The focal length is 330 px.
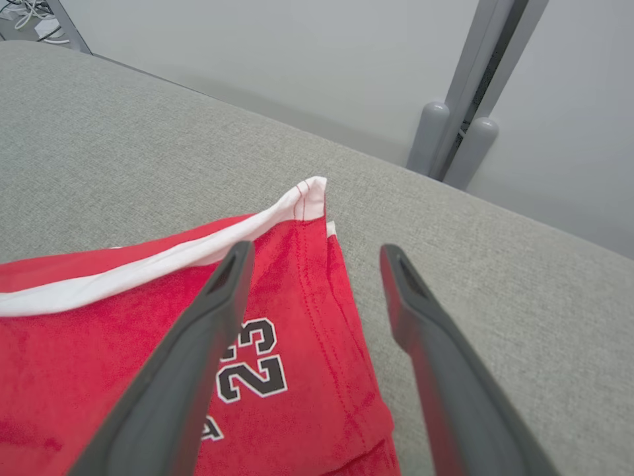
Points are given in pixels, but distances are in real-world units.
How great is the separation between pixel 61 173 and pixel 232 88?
501 millimetres

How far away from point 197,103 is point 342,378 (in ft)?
0.921

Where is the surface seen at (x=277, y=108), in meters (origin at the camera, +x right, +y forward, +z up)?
(-0.080, 0.649, 0.261)

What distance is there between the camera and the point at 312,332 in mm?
173

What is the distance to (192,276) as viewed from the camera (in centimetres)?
18.2

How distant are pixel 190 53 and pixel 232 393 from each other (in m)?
0.722

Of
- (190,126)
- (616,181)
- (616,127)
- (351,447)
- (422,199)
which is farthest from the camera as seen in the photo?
(616,181)

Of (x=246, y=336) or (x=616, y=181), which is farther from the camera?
(x=616, y=181)

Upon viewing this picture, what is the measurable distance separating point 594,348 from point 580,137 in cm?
33.6

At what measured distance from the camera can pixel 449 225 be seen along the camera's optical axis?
22.5 centimetres

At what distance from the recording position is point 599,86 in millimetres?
342

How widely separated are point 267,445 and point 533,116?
471 mm

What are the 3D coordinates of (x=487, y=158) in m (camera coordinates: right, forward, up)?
(0.259, 0.488, 0.122)

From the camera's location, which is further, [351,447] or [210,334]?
[351,447]

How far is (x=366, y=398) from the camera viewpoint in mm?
158

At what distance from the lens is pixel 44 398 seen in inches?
6.31

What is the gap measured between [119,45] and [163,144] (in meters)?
0.741

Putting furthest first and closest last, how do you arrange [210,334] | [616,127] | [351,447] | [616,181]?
1. [616,181]
2. [616,127]
3. [351,447]
4. [210,334]

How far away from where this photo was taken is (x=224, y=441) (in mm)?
139

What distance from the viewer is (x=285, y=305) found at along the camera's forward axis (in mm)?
176

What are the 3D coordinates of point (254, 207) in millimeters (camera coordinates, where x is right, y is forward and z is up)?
(-44, 228, 21)

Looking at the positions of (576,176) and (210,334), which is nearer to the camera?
(210,334)

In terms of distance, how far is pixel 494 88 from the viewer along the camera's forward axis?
407 mm
